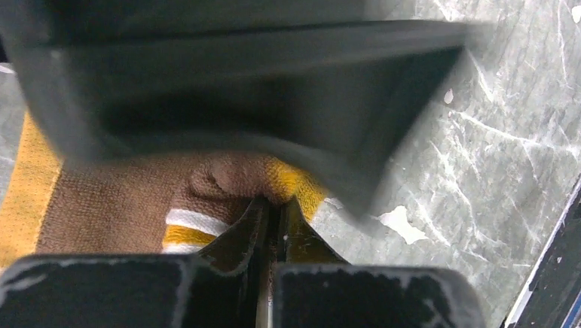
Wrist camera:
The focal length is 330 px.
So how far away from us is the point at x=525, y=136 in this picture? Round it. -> Its depth is about 21 cm.
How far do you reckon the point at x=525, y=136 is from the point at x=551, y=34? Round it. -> Somewhere around 7 cm.
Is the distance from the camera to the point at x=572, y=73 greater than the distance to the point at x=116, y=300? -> Yes.
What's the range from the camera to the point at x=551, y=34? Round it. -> I'd say 20 cm.
